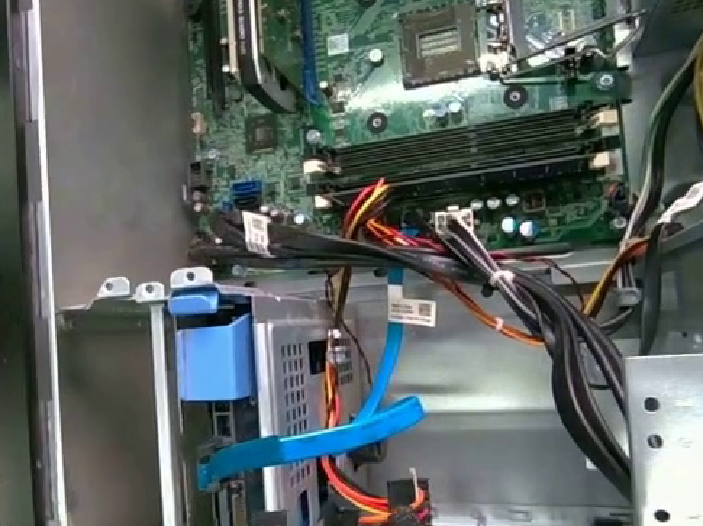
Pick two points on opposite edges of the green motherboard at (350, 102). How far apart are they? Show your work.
Real size ≈ 24.6 cm
Edges: (193, 102), (622, 102)
Size in the image = 622 - 193 = 429 px
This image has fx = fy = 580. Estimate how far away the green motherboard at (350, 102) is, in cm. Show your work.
Depth = focal length × real size / size in the image = 580 × 24.6 / 429 = 33.3 cm
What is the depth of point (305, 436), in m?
0.172
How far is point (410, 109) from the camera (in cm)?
32.2
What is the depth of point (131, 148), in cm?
30.3
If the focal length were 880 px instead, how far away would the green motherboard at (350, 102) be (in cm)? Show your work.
Depth = focal length × real size / size in the image = 880 × 24.6 / 429 = 50.5 cm
